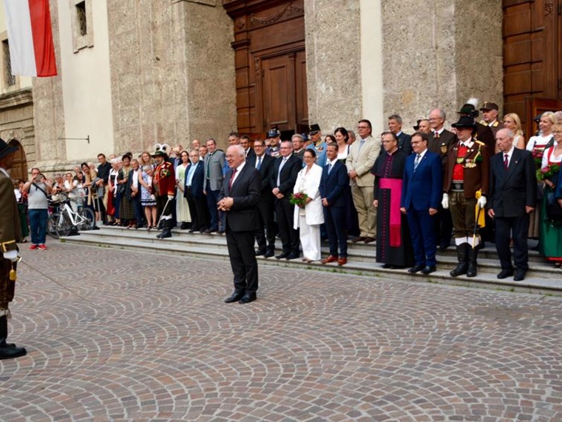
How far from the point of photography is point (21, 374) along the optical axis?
4.88m

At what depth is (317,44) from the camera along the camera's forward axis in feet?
40.0

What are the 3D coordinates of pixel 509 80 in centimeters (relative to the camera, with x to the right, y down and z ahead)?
(408, -233, 1030)

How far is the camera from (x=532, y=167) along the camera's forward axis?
7.02m

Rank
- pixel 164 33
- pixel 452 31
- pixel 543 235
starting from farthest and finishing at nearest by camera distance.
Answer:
1. pixel 164 33
2. pixel 452 31
3. pixel 543 235

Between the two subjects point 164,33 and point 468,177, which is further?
point 164,33

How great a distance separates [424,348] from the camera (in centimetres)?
491

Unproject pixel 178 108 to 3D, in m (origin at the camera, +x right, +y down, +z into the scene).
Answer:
(-2.73, -2.74, 15.72)

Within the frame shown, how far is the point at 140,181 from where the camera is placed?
44.7 ft

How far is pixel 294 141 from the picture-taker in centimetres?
1040

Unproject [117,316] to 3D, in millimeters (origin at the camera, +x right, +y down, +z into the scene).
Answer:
(-1854, 1194, 6692)

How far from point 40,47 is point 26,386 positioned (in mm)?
16596

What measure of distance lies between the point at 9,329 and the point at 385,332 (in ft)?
13.1

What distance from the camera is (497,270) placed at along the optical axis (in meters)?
7.53

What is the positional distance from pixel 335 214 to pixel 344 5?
16.0 ft

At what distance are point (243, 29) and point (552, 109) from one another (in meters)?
9.20

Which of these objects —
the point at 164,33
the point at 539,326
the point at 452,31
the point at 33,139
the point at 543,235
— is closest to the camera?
the point at 539,326

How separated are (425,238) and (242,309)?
2785mm

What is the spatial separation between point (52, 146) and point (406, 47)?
14237 mm

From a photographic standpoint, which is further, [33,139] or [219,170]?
[33,139]

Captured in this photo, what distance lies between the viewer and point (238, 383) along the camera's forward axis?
4.33 meters

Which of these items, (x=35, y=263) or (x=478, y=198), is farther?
(x=35, y=263)

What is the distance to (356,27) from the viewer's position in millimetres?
11425
